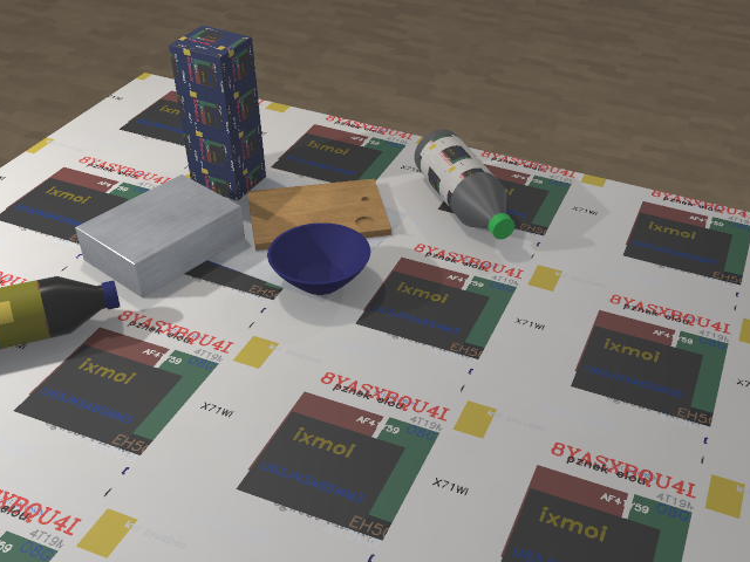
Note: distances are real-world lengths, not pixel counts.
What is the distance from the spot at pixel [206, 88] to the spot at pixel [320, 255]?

around 25 cm

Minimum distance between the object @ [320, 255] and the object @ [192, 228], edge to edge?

around 7 cm

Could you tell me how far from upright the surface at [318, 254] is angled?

around 42 deg

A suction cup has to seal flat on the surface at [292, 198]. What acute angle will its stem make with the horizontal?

around 90 deg

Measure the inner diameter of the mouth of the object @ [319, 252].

around 11 cm

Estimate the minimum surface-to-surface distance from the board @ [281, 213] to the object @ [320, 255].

around 3 cm

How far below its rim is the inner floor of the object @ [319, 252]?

around 4 cm

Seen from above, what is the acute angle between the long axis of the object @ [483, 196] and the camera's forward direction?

around 21 deg

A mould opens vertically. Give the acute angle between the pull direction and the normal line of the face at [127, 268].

around 89 deg

